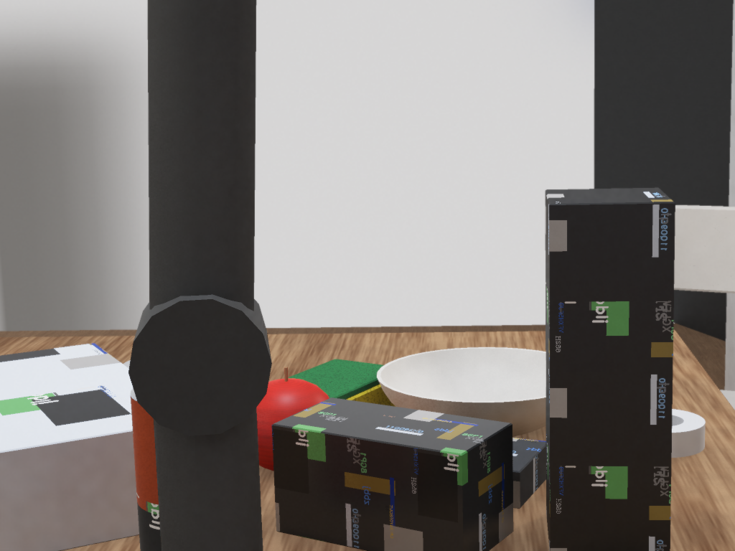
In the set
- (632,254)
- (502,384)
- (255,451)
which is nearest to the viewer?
(255,451)

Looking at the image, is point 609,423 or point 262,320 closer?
point 262,320

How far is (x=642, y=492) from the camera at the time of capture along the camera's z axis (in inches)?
28.55

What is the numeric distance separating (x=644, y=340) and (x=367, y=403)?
19.6cm

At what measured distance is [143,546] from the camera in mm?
685

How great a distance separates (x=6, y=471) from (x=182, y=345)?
0.834 feet

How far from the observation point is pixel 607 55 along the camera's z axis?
572.9 centimetres

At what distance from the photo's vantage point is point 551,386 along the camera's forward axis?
720 millimetres

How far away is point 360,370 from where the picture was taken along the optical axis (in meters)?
1.050

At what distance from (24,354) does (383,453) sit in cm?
37.5

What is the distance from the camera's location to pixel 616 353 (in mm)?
712

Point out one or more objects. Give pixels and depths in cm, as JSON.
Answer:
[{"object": "box", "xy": [392, 478], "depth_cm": 73.8}]

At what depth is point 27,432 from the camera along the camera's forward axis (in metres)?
0.782

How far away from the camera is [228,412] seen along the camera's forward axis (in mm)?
558

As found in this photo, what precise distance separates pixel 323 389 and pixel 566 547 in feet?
1.012

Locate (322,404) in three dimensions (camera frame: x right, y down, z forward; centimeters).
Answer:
(-2.9, 8.4, 81.9)

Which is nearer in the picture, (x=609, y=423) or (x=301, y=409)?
(x=609, y=423)

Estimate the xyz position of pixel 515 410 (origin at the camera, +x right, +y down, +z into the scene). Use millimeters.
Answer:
(108, 98, 917)
